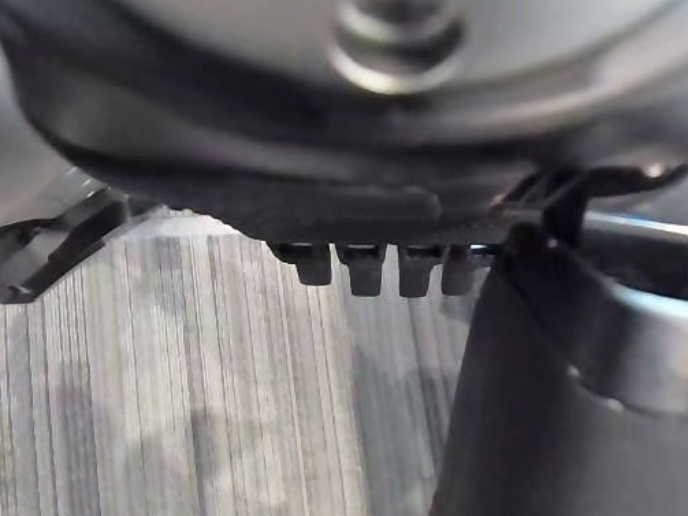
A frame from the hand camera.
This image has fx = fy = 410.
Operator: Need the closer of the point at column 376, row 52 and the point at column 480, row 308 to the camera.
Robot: The point at column 376, row 52
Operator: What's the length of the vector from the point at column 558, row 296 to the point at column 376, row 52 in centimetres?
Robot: Approximately 3.6 cm
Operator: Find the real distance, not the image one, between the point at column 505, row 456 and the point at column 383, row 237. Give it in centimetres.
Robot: Approximately 4.5 cm
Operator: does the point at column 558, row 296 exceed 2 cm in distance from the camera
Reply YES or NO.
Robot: YES
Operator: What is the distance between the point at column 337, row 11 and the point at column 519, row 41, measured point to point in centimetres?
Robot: Approximately 1.9 cm
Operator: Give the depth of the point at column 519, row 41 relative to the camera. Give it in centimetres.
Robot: Approximately 4.4 cm
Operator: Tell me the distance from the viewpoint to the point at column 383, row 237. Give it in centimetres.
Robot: Approximately 8.1 cm
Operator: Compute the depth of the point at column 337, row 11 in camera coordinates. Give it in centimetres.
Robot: Approximately 4.4 cm
